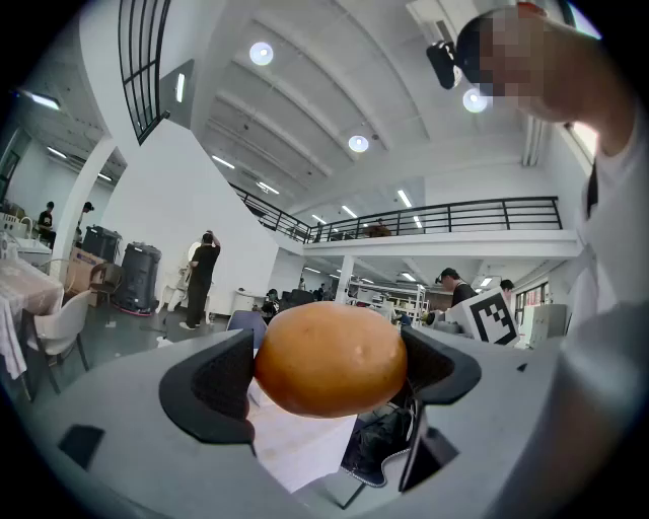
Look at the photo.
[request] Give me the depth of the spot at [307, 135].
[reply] Roughly 423 centimetres.
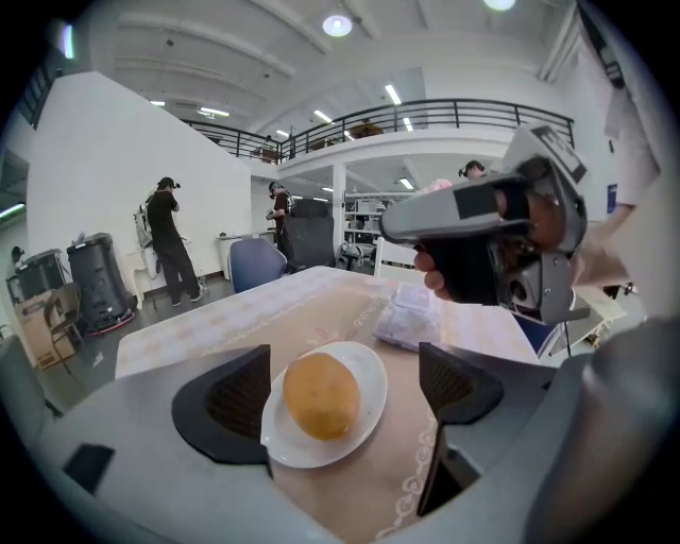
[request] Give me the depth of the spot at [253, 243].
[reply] Roughly 96 centimetres.
